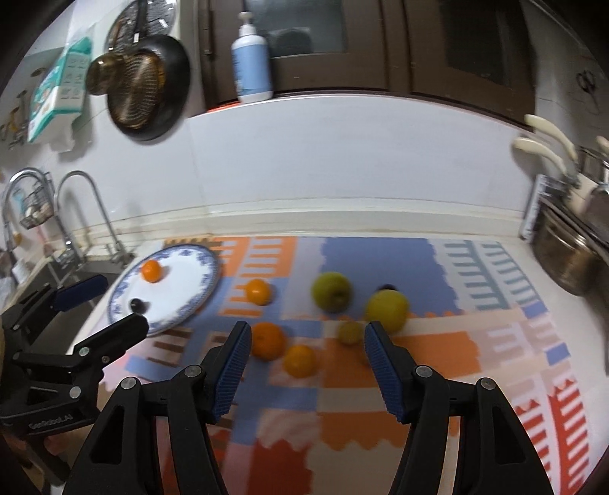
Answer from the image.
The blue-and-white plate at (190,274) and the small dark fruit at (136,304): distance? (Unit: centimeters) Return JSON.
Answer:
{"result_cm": 10.6}
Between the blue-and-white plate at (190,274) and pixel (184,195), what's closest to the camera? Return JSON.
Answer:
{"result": "blue-and-white plate at (190,274)"}
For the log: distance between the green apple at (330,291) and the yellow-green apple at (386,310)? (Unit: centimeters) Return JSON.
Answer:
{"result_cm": 6.6}
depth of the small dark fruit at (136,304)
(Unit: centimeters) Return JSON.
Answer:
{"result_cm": 27.7}
